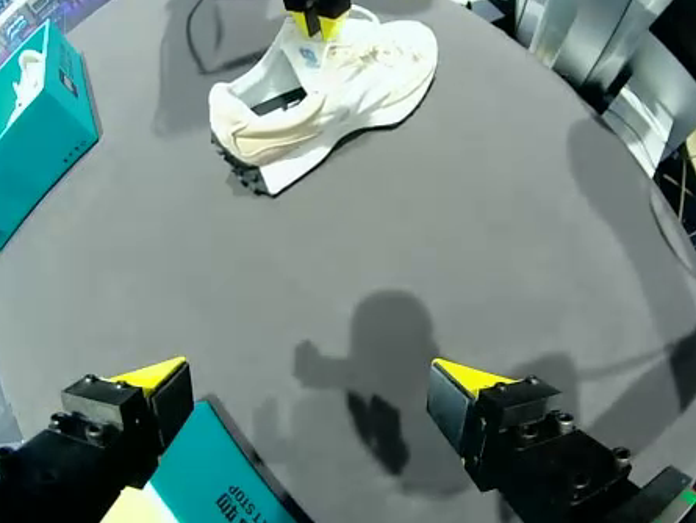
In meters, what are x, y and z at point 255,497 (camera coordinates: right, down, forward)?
(-0.075, 0.204, 0.224)

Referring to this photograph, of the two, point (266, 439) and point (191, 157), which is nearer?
point (266, 439)

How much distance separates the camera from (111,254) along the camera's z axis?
32.4cm

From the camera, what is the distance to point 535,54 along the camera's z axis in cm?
59.3

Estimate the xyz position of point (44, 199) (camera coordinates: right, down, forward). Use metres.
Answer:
(-0.480, -0.093, 0.353)

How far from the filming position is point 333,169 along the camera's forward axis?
336mm

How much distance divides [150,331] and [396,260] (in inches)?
10.35

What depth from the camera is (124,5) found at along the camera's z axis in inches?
19.59

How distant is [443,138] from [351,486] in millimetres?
368

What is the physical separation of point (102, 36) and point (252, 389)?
80.2 centimetres

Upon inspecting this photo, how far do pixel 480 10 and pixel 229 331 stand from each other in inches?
40.10

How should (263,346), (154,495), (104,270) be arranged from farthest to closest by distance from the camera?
(104,270)
(263,346)
(154,495)

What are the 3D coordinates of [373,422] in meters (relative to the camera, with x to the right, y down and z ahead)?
(0.024, 0.144, 0.273)

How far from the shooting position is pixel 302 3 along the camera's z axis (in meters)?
0.23

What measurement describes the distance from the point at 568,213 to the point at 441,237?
0.531 feet

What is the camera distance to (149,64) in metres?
0.41

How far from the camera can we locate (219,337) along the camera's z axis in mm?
297

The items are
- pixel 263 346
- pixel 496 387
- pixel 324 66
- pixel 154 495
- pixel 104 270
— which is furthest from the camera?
pixel 104 270

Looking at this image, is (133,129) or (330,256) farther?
(133,129)

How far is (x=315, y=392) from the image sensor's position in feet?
0.92

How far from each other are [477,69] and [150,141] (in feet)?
1.47

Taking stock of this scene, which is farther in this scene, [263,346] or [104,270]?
[104,270]

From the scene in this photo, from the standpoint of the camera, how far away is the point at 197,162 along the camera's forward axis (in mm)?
348
